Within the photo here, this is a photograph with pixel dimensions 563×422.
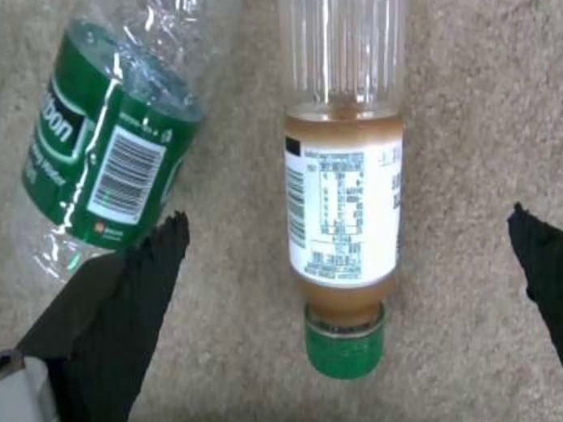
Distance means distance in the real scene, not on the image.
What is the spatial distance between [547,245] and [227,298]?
7.06 inches

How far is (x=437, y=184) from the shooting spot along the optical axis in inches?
8.01

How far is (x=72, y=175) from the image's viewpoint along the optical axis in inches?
6.56

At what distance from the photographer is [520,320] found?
21.2 centimetres

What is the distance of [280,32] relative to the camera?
199 mm

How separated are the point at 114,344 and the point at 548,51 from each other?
204 millimetres

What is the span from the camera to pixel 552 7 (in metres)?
0.17

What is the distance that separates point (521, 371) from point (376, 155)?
151mm

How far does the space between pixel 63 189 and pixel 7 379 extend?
110mm

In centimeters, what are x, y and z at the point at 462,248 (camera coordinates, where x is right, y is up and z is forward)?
(10.0, -1.5, 20.9)

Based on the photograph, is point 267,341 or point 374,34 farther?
point 267,341

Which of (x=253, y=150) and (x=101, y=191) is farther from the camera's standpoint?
(x=253, y=150)

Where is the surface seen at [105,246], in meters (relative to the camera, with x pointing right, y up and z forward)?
(-0.076, -0.012, 0.178)

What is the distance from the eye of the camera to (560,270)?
94mm

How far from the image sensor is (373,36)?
0.558ft

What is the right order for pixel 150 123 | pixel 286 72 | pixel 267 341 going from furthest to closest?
1. pixel 267 341
2. pixel 286 72
3. pixel 150 123

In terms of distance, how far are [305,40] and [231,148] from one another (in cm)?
6.5

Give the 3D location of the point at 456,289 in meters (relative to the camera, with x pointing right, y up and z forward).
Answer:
(0.100, -0.033, 0.215)

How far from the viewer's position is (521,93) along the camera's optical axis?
186mm

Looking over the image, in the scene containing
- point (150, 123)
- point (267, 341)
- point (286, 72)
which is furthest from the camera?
point (267, 341)

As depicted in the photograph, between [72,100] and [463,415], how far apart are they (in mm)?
243

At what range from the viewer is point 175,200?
0.755 ft

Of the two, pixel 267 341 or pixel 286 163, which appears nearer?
pixel 286 163
